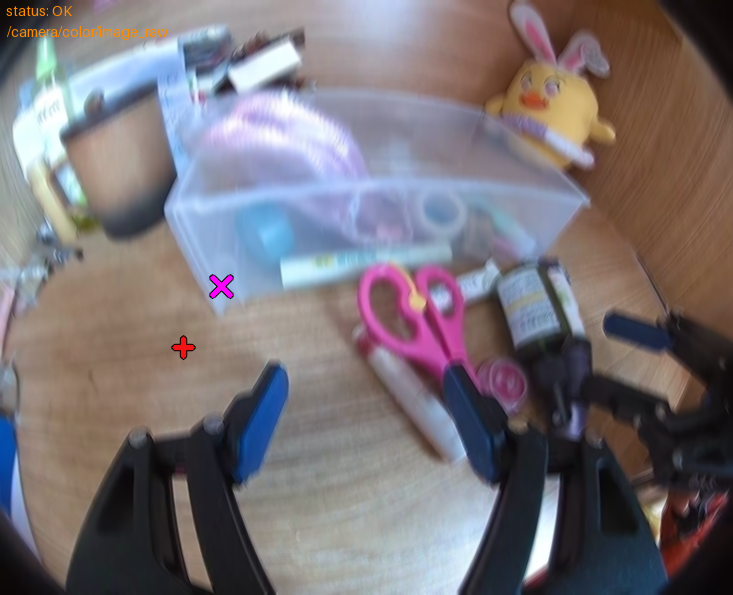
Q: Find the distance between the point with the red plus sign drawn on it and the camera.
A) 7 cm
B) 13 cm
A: B)
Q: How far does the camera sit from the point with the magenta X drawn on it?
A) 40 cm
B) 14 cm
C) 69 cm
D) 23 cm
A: B)
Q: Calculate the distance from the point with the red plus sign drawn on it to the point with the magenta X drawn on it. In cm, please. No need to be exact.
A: 4 cm
